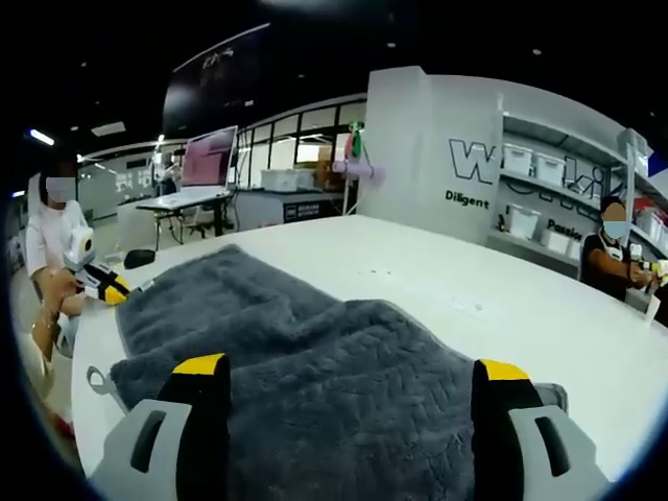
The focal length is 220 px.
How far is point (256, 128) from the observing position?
4.97 meters

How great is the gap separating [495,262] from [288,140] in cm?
500.4

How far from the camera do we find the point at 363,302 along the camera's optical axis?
29.6 centimetres

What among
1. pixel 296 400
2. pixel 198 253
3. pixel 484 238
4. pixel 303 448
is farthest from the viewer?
pixel 484 238

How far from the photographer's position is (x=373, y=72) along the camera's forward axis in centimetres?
217.1

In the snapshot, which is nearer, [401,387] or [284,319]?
[401,387]

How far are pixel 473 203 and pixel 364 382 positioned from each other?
8.443ft

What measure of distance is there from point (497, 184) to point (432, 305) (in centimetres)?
173.6

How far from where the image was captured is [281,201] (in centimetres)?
216.8

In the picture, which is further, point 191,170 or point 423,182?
point 423,182

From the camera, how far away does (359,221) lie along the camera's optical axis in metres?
1.00

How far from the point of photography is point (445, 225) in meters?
2.44

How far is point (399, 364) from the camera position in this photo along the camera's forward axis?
0.702 feet

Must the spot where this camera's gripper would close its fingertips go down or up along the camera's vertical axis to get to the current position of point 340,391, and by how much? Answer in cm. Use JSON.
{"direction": "down", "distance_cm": 6.7}

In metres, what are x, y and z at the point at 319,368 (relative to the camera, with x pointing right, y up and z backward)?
(-0.027, -0.109, -0.204)

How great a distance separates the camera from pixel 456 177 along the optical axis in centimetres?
221.3

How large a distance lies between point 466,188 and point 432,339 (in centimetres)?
249.6

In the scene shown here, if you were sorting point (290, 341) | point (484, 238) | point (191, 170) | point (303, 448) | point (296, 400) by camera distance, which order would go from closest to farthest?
point (303, 448) < point (296, 400) < point (290, 341) < point (191, 170) < point (484, 238)

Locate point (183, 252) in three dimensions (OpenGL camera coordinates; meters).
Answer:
(-0.436, 0.024, -0.471)

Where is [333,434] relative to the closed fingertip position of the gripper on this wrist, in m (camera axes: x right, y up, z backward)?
(-0.022, -0.085, -0.010)

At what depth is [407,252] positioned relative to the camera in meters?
0.63

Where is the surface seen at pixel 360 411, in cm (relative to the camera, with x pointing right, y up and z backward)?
(1.2, -13.3, -16.2)

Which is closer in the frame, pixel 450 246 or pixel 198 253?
pixel 198 253

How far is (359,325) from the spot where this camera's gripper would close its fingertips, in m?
0.14

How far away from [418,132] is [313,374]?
2793 mm

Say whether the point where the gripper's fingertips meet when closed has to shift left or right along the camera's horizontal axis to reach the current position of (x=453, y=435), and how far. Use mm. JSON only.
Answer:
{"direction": "right", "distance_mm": 81}

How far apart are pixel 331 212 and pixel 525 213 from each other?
2226mm
